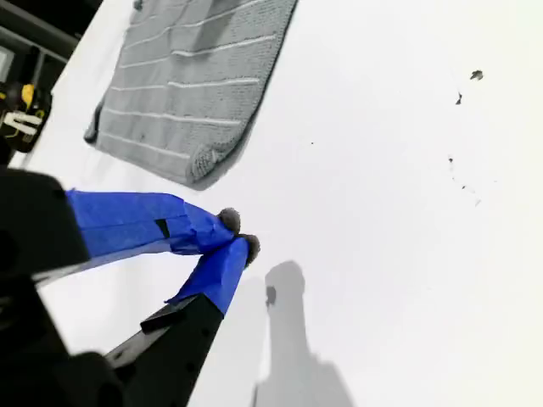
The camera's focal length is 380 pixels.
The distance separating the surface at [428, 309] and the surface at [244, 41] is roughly 0.196 metres.
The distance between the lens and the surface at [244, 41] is 0.243 metres.
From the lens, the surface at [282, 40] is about 0.215 metres away.
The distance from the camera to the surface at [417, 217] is 0.126 metres.
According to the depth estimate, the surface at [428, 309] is 0.115 metres from the camera.
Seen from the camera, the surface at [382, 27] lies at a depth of 0.163 metres.
